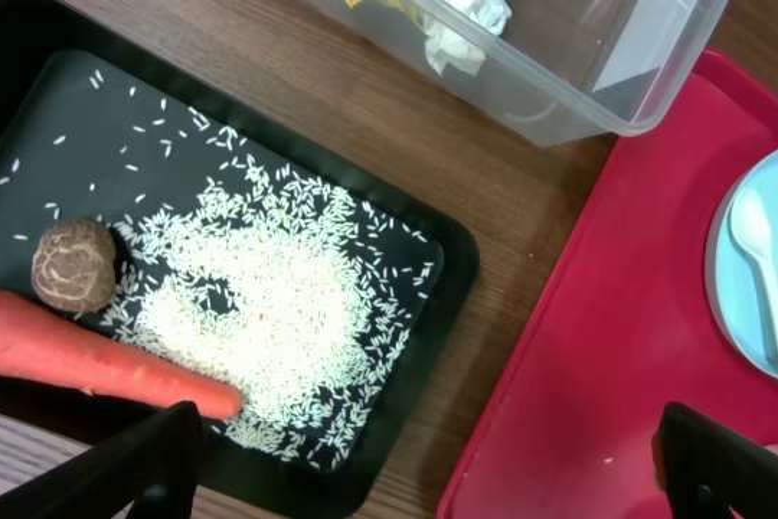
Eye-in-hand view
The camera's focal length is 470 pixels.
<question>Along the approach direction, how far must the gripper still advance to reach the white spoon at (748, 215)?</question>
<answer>26.4 centimetres</answer>
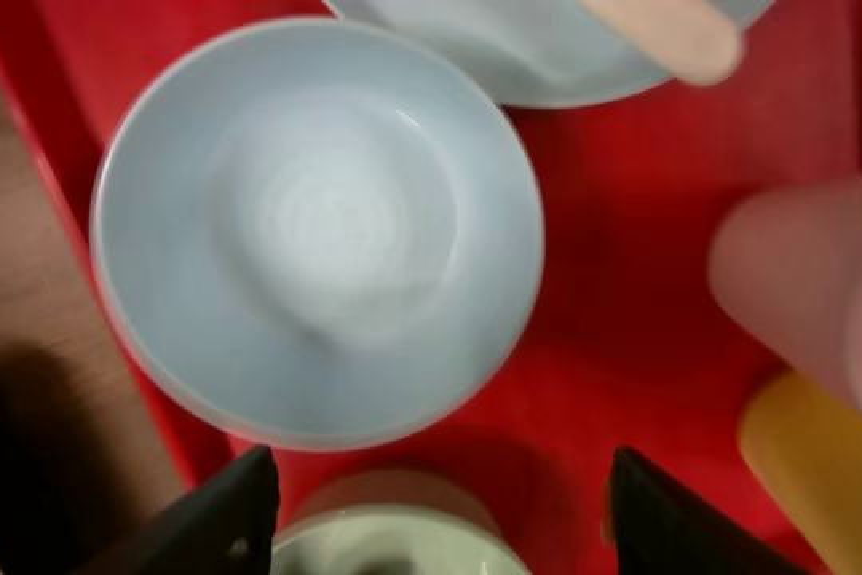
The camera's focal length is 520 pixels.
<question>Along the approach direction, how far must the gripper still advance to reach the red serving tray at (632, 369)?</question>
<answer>10.2 centimetres</answer>
